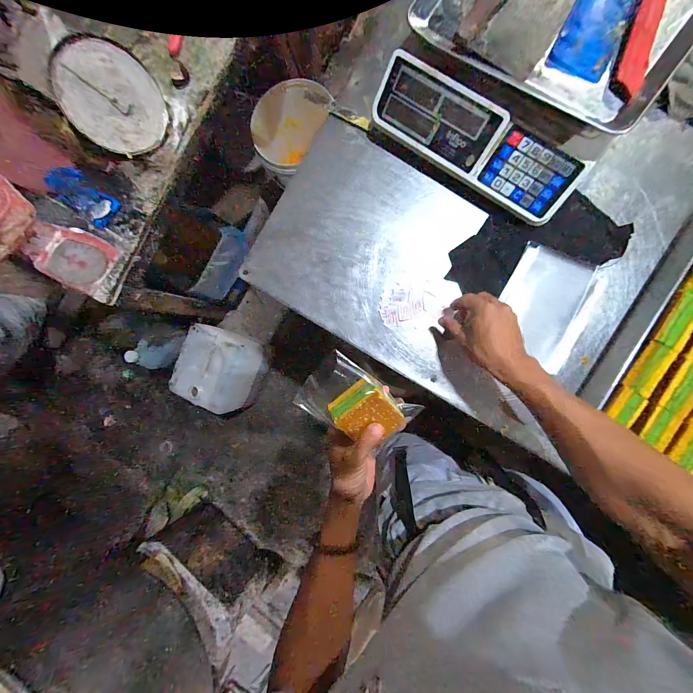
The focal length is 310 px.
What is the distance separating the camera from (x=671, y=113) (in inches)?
18.55

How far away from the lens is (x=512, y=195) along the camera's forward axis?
467 millimetres

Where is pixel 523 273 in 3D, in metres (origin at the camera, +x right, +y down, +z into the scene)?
(0.283, -0.117, 0.492)

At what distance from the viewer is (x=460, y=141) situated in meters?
0.465

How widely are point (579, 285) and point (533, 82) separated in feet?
0.935

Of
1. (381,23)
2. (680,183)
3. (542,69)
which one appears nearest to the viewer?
(542,69)

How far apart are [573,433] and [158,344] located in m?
1.160

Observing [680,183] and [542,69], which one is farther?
[680,183]

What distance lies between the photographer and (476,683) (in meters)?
0.188

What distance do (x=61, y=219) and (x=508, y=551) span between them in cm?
107.8

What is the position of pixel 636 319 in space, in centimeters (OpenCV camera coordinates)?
(42.5, -3.9, 45.2)

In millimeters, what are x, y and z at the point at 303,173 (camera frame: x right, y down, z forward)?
(-73, -296, 527)

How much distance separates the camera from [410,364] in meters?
0.525

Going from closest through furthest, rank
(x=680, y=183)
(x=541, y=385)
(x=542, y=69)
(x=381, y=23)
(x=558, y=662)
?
(x=558, y=662)
(x=541, y=385)
(x=542, y=69)
(x=680, y=183)
(x=381, y=23)

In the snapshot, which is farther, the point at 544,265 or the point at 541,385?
the point at 544,265

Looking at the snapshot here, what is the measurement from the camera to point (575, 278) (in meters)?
0.472

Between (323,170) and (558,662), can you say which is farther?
(323,170)

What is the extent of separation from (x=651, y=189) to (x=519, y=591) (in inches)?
23.20

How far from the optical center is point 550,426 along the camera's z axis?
348 mm

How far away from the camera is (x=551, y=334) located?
48.4 cm

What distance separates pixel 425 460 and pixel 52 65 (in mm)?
1028

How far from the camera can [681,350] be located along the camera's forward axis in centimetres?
40.0

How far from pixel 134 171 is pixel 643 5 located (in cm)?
91.0
